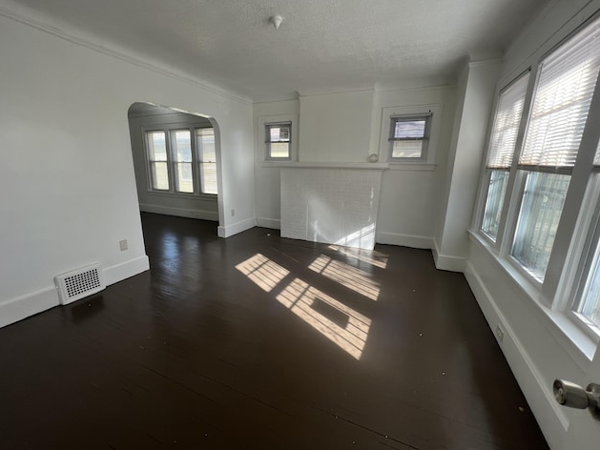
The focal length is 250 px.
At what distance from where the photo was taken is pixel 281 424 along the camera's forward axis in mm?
1316

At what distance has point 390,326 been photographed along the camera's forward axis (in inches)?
83.8

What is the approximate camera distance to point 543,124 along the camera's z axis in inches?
67.0

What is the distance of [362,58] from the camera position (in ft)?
9.34

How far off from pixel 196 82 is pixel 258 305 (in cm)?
323

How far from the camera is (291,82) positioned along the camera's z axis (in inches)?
146

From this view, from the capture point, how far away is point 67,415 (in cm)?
135

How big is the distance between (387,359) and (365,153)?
311cm

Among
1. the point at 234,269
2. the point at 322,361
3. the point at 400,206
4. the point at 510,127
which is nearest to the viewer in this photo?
the point at 322,361

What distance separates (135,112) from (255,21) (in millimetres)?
5215

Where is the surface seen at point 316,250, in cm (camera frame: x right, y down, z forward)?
(26, 41, 398)

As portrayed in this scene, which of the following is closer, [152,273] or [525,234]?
[525,234]

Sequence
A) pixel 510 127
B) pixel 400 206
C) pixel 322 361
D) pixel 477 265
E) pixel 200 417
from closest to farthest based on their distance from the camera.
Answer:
pixel 200 417 → pixel 322 361 → pixel 510 127 → pixel 477 265 → pixel 400 206

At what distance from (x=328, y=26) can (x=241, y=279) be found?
2.68 metres

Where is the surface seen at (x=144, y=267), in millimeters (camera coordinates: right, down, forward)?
(-1955, 535, 3098)

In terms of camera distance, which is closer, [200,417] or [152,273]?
[200,417]

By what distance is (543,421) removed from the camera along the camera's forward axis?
1283 millimetres

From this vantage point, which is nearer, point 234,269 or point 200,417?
point 200,417

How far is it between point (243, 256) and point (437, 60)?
3496 millimetres

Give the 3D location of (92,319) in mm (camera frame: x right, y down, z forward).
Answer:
(-1818, 830, 2154)

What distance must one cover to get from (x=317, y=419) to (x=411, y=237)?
3428 mm

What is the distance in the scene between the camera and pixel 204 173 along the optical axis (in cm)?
560

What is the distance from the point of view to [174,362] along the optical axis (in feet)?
5.59
